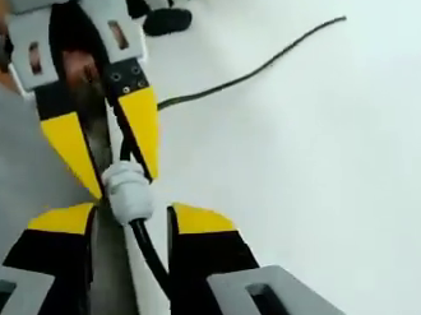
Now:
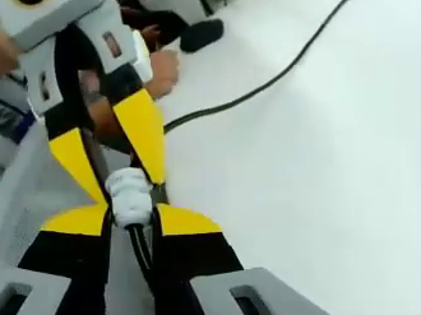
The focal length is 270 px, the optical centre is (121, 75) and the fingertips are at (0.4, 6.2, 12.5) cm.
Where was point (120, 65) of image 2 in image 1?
[126, 58]
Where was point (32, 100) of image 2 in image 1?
[18, 69]
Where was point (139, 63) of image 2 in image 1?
[144, 60]
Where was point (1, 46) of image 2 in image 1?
out of view
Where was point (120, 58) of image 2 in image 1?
[126, 50]
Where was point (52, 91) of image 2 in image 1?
[45, 66]
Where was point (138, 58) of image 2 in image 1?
[143, 54]
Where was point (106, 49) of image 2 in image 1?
[111, 37]
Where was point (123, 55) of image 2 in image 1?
[129, 48]
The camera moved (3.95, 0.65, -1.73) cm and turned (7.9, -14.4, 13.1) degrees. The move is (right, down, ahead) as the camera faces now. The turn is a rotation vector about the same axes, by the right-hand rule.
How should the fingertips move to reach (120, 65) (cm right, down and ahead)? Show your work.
Same point in image 1: (126, 58)
Lens distortion: small
Without the rotation = (126, 58) rotated by (-7.9, 14.4, -13.1) degrees = (195, 87)
Shift in x = 195 - 120 = 75 px
Pixels from centre = 195 - 121 = 74 px
Depth = (focal length * move right - pixels from centre * move ahead) / shift = (270 * 3.95 - 74 * (-1.73)) / 75 = (1066.5 - (-128.02)) / 75 = 1194.52 / 75 = 15.9 cm
Right of the camera = (x - centre x) * depth / focal length = (120 - 121) * 15.9 / 270 = -0.1 cm
Down from the camera = (y - centre y) * depth / focal length = (65 - 75) * 15.9 / 270 = -0.6 cm
Offset = (right, down, depth) - fingertips = (-0.1, -0.6, 15.9) - (0.4, 6.2, 12.5) = (-0.5, -6.8, 3.4) cm
Would the fingertips close on that exact spot? no
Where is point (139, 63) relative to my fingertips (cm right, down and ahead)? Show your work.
Same point in image 1: (144, 60)
Lens distortion: small
Without the rotation = (144, 60) rotated by (-7.9, 14.4, -13.1) degrees = (215, 84)
Shift in x = 215 - 139 = 76 px
Pixels from centre = 215 - 121 = 94 px
Depth = (focal length * move right - pixels from centre * move ahead) / shift = (270 * 3.95 - 94 * (-1.73)) / 76 = (1066.5 - (-162.62)) / 76 = 1229.12 / 76 = 16.2 cm
Right of the camera = (x - centre x) * depth / focal length = (139 - 121) * 16.2 / 270 = 1.1 cm
Down from the camera = (y - centre y) * depth / focal length = (63 - 75) * 16.2 / 270 = -0.7 cm
Offset = (right, down, depth) - fingertips = (1.1, -0.7, 16.2) - (0.4, 6.2, 12.5) = (0.7, -6.9, 3.7) cm
Would the fingertips close on that exact spot? no
